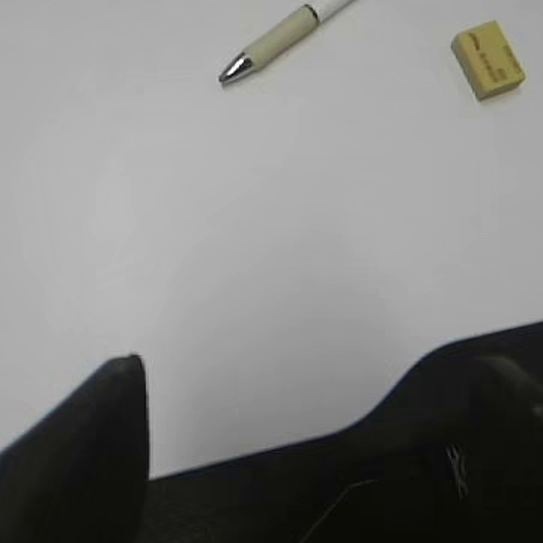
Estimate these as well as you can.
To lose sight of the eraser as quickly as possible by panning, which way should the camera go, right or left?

Left

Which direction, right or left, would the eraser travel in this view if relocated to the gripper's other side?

Left

